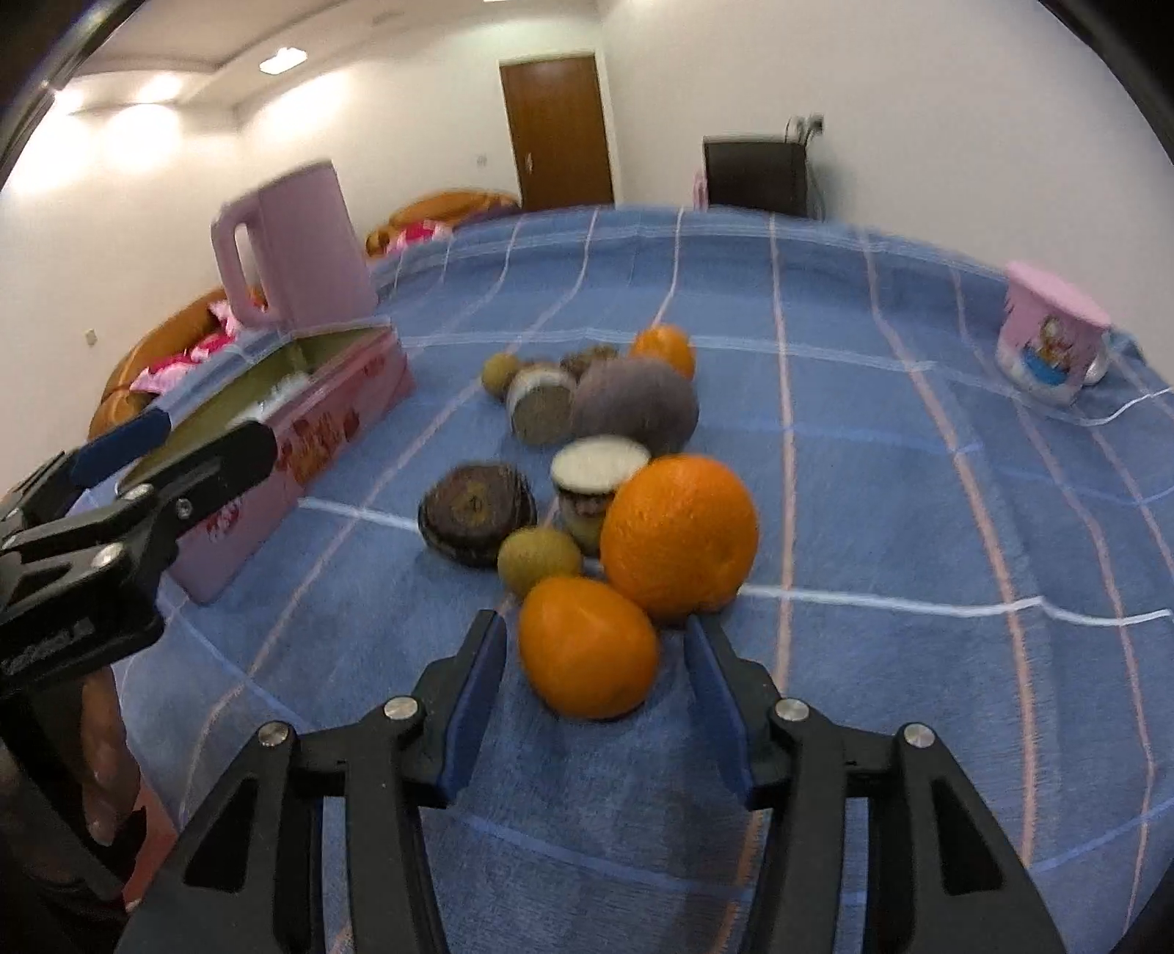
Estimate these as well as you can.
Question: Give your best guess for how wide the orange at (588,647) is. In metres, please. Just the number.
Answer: 0.03

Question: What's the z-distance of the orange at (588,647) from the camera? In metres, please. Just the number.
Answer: 0.10

